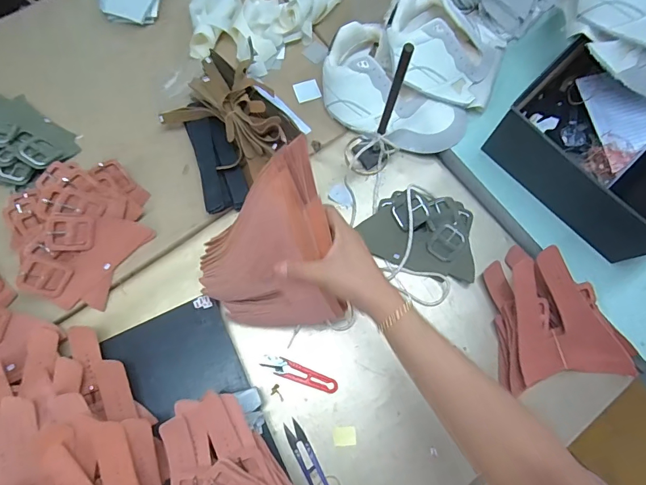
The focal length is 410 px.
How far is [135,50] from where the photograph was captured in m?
0.680

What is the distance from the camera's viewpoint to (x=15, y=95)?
64.1 cm

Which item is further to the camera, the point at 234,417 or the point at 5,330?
the point at 5,330

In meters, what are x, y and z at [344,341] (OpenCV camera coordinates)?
(0.029, 0.132, 0.545)

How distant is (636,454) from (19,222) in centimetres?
157.2

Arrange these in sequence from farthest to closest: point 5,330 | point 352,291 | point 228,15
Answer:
point 228,15 > point 5,330 > point 352,291

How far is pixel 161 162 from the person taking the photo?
2.032ft

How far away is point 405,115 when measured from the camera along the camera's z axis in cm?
61.1

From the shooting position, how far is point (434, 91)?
0.600 meters

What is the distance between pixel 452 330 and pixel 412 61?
385mm

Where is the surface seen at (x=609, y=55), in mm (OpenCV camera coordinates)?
(369, -241, 523)

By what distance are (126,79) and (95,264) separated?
32.2 cm

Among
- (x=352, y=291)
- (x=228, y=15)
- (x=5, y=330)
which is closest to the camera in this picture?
(x=352, y=291)

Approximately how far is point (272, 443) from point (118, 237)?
0.337 meters

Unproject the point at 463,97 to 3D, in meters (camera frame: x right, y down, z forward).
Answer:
(0.210, -0.217, 0.608)

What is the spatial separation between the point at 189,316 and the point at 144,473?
18.0 centimetres

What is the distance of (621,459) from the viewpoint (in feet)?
3.816

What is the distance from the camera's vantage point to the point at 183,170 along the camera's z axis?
0.613 m

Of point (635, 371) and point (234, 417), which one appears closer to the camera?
point (234, 417)

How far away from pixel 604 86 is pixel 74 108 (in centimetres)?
80.5

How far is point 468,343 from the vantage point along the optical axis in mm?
545

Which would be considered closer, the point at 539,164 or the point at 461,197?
the point at 539,164

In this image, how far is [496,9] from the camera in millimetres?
664
